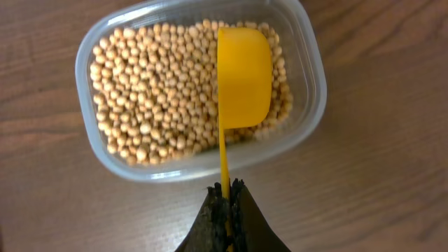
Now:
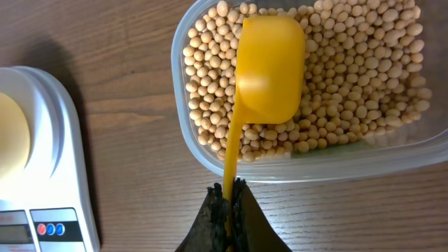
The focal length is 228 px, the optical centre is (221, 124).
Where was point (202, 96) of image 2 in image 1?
[111, 108]
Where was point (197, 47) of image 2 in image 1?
[104, 64]
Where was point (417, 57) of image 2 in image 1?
[282, 71]
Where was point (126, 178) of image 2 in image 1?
[37, 204]
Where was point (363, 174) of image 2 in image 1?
[248, 162]
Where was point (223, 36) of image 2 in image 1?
[127, 55]
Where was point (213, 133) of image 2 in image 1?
[123, 141]
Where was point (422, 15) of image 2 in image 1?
[280, 41]
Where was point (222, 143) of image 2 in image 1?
[131, 150]
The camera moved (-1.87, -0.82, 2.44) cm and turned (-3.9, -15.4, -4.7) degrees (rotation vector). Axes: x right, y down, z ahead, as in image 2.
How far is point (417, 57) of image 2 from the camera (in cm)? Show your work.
In image 1: (282, 71)
Lens distortion: small
With the camera's turn undone = (282, 71) rotated by (3.9, 15.4, 4.7) degrees = (362, 55)
Disparity in x = 362 − 417 = -55 px
Pixels from centre = 362 − 221 = 141 px
Depth = (focal length × move right − pixels from centre × move ahead) ÷ disparity = (228 × (-1.87) − 141 × 2.44) ÷ (-55) = (-426.36 − 344.04) ÷ (-55) = -770.4 ÷ (-55) = 14.0 cm
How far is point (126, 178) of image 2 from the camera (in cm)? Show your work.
In image 1: (37, 204)
Lens distortion: small
With the camera's turn undone = (37, 204) rotated by (3.9, 15.4, 4.7) degrees = (120, 166)
Disparity in y = 166 − 178 = -12 px
Pixels from centre = 166 − 124 = 42 px
Depth = (focal length × move down − pixels from centre × move ahead) ÷ disparity = (228 × (-0.82) − 42 × 2.44) ÷ (-12) = (-186.96 − 102.48) ÷ (-12) = -289.44 ÷ (-12) = 24.1 cm
